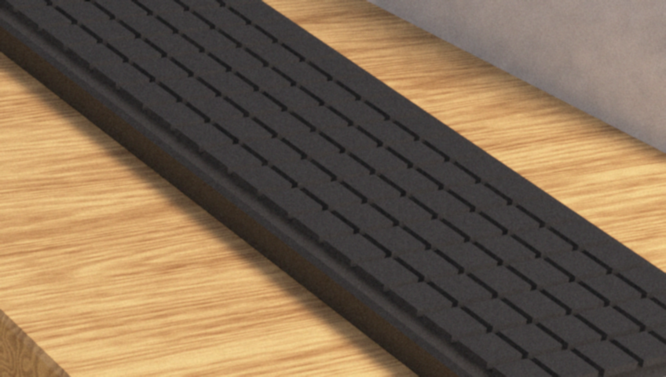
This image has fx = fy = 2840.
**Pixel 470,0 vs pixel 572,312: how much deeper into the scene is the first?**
238 mm

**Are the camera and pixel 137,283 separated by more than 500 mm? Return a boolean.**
True

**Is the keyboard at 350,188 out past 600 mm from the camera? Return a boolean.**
True

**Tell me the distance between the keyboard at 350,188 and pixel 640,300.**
120 mm

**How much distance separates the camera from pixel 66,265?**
1010 mm

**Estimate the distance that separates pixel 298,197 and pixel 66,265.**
96 mm

